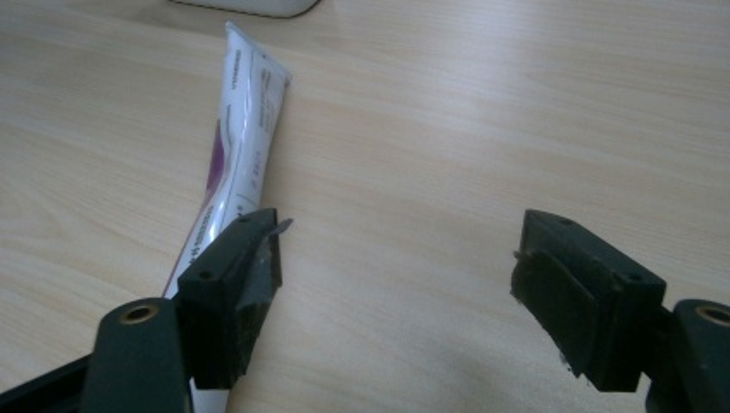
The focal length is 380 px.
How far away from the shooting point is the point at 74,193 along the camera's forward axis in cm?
18.9

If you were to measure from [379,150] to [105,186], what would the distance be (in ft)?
0.47

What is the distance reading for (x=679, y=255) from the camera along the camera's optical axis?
0.15 metres

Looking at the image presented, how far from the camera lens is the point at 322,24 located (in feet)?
0.91

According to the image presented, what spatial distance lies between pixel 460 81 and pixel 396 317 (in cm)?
15.3

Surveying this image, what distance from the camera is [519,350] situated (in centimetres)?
13.1

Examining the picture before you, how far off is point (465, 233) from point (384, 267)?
0.04 meters

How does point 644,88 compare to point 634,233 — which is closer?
point 634,233

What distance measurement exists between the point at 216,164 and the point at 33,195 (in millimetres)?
110

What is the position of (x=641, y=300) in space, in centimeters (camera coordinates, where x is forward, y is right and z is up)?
(6.5, 4.9, -1.7)

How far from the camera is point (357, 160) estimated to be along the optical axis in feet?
0.63

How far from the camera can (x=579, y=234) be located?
81 mm

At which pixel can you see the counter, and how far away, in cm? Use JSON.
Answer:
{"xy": [481, 110], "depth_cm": 20.9}

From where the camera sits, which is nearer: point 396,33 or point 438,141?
point 438,141

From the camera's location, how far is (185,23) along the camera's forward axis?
0.29 m

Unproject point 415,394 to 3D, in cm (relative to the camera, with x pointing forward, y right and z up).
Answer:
(12.4, 1.7, -6.3)

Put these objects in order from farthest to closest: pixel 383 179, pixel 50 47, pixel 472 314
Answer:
pixel 50 47 > pixel 383 179 > pixel 472 314

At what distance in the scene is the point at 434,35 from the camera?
262 millimetres
